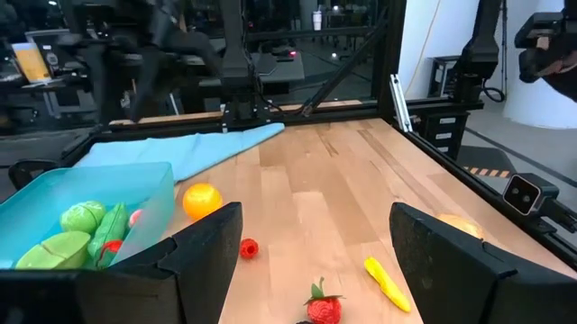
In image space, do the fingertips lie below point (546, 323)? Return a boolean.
False.
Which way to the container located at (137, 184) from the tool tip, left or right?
Left.
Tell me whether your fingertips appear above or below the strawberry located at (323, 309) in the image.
Above.
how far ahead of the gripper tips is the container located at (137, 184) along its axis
Approx. 12.4 in.
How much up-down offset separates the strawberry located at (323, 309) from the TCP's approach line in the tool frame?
Down: 6.2 in.
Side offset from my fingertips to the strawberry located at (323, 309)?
Right: 0.7 in.
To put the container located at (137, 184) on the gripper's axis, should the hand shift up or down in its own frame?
Down.
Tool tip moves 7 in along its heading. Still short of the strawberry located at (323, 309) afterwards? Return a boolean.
False
